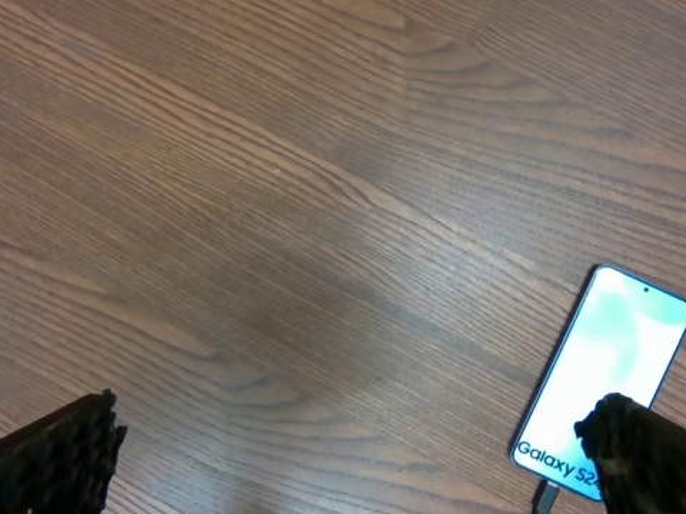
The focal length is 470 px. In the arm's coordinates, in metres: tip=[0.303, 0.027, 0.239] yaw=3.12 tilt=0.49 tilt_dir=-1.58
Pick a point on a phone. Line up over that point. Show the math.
Phone: pixel (630, 321)
Spot straight below the gripper: (340, 315)
Gap right in the image: about 0.208 m
Gap up in the image: about -0.003 m
Image right, in the arm's axes = (cos(yaw), sin(yaw)) = (cos(3.12), sin(3.12)) = (-1.000, 0.022)
Image up, in the arm's axes = (-sin(yaw), cos(yaw)) = (-0.022, -1.000)
Move = gap right * image right + gap up * image up = 0.208 * (-1.000, 0.022) + (-0.003) * (-0.022, -1.000) = (-0.208, 0.008) m
New position = tip + move = (0.303, 0.027) + (-0.208, 0.008) = (0.095, 0.035) m
Length of the move = sqrt((-0.208)^2 + 0.008^2) = 0.208 m
Lined up already (within 0.02 m)? 0.208 >= 0.02, so no
